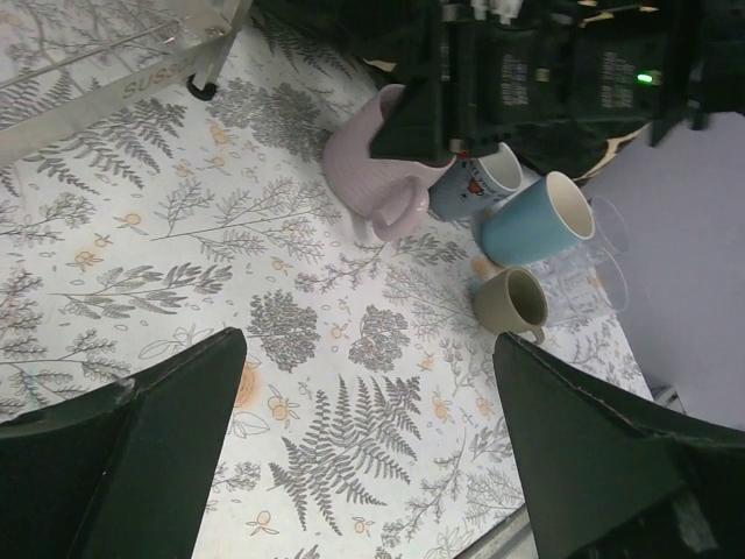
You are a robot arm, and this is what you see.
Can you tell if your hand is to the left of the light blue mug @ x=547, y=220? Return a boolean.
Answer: true
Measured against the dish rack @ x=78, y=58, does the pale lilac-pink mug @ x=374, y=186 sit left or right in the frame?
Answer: right
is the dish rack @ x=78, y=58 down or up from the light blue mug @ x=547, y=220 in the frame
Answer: up
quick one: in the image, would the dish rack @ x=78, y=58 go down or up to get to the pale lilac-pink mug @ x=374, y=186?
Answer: down
